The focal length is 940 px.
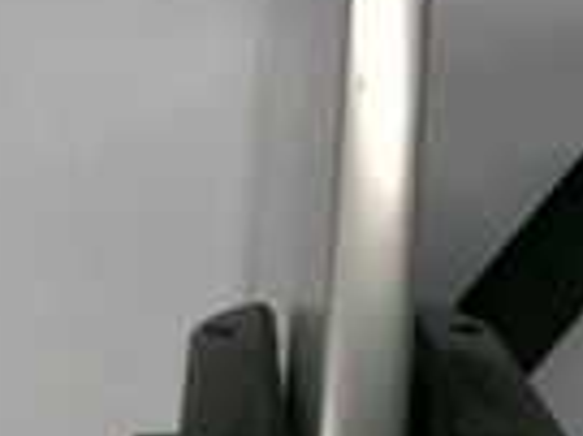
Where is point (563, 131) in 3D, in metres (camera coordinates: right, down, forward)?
(0.062, -0.019, 0.222)

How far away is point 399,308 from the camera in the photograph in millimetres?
69

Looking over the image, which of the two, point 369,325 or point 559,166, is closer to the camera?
point 369,325

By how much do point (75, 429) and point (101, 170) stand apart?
0.065 meters

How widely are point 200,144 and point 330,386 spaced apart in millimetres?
170

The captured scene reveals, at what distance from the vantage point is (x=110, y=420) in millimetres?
226

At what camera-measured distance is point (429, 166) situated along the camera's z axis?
0.225 m

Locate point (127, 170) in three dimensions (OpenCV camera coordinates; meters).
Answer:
(-0.041, -0.011, 0.235)

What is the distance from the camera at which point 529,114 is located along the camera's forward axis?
0.733ft

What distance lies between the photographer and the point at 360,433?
0.068 m

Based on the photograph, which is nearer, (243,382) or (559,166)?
(243,382)

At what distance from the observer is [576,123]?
22.2cm

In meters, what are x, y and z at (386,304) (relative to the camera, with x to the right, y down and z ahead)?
(0.007, 0.006, 0.069)

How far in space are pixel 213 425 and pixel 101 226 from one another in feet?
0.531

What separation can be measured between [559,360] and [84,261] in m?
0.116

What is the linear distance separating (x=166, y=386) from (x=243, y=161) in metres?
0.058

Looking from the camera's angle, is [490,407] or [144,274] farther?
[144,274]

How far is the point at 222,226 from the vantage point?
9.04 inches

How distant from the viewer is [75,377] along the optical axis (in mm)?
229

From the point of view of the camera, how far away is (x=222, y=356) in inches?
3.69
